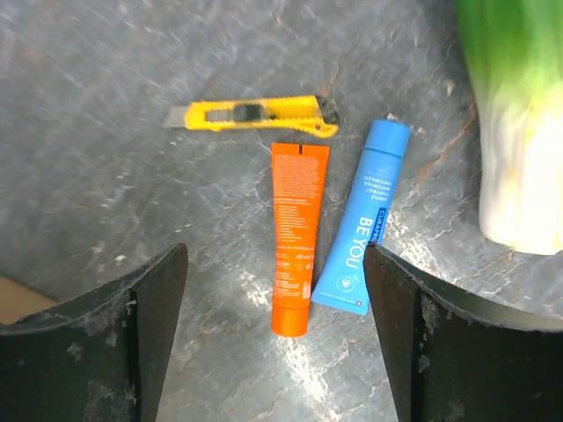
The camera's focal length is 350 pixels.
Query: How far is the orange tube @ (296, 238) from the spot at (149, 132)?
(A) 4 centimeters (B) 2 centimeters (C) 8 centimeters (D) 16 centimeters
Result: (D) 16 centimeters
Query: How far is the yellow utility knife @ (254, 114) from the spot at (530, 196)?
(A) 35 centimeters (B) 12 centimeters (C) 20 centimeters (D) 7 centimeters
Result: (C) 20 centimeters
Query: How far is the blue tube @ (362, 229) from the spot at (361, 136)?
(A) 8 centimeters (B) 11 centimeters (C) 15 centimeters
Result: (A) 8 centimeters
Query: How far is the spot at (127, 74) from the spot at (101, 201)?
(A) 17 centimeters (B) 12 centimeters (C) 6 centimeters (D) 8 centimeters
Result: (B) 12 centimeters
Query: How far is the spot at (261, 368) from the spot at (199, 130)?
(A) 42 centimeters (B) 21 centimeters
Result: (B) 21 centimeters
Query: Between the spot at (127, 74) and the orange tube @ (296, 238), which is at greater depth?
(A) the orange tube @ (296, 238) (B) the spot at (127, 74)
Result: (B) the spot at (127, 74)
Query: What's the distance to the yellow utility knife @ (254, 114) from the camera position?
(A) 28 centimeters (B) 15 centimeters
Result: (A) 28 centimeters
